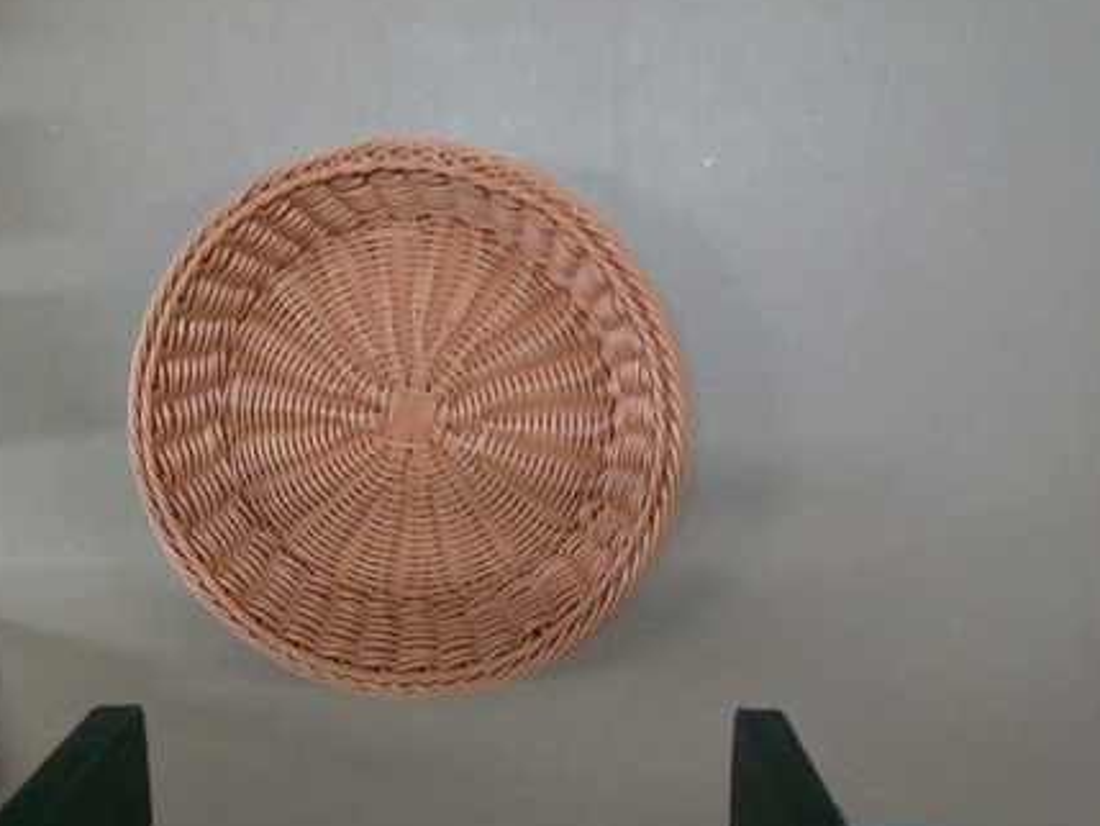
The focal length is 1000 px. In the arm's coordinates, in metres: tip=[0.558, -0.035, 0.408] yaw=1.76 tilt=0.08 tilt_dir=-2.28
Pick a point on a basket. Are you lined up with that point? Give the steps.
Basket: at (406, 416)
Where the gripper would land: (532, 426)
Error right in the picture ≈ -0.071 m
Error up in the picture ≈ 0.005 m
Picture right, in the arm's axes = (cos(yaw), sin(yaw)) = (cos(1.76), sin(1.76)) = (-0.188, 0.982)
Picture up, in the arm's axes = (-sin(yaw), cos(yaw)) = (-0.982, -0.188)
Move = error right × picture right + error up × picture up = -0.071 × (-0.188, 0.982) + 0.005 × (-0.982, -0.188) = (0.008, -0.071) m
Goal = tip + move = (0.558, -0.035) + (0.008, -0.071) = (0.566, -0.106) m
Distance to move = √(0.008² + (-0.071)²) = 0.071 m
Lined up (within 0.02 m)? 0.071 ≥ 0.02, so no
